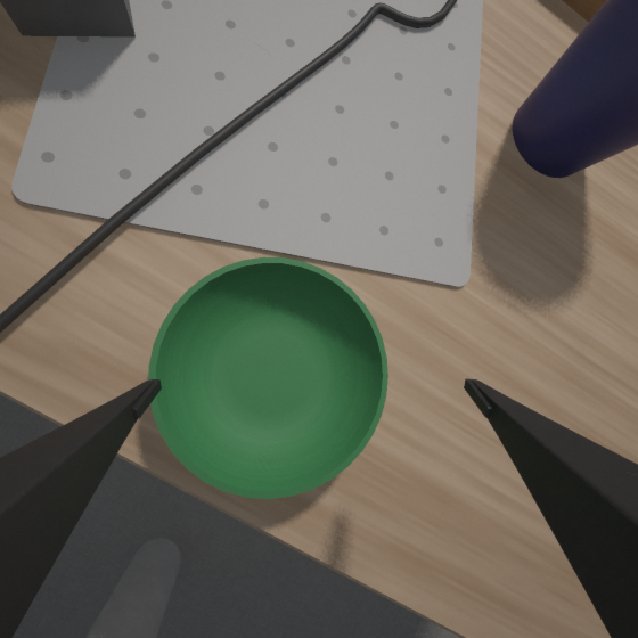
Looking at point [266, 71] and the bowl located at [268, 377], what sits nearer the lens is the bowl located at [268, 377].
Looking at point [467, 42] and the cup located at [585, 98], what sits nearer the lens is the cup located at [585, 98].
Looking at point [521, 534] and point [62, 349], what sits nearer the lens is point [62, 349].
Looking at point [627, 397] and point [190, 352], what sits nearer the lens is point [190, 352].
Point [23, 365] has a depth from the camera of 17 cm.
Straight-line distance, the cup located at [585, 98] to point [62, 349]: 31 cm.
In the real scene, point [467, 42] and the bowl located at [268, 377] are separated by 28 cm, point to point.
